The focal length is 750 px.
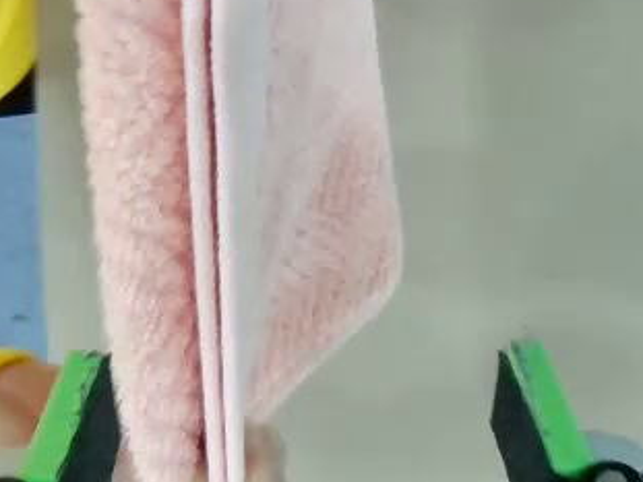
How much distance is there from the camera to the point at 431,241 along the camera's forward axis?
52.7cm

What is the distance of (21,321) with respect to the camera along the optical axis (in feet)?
5.62

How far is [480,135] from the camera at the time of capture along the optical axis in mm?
500

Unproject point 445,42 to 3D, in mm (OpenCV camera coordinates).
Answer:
(84, -133, 490)

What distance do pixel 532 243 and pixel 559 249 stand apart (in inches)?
0.77

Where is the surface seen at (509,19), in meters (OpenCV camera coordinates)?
(0.126, -0.146, 0.475)

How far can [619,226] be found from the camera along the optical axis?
49.3 cm

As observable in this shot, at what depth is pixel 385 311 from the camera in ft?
1.80

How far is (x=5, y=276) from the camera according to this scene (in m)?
1.69

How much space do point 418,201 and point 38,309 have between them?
1.40 m

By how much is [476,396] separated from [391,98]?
0.749 feet

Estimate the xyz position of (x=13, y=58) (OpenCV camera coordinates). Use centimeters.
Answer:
(-26.1, -15.0, 58.6)

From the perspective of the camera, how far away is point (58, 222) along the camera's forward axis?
59.8 centimetres

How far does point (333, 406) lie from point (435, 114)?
0.777 ft

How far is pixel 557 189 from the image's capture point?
49.7cm

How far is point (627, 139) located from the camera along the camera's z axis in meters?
0.48
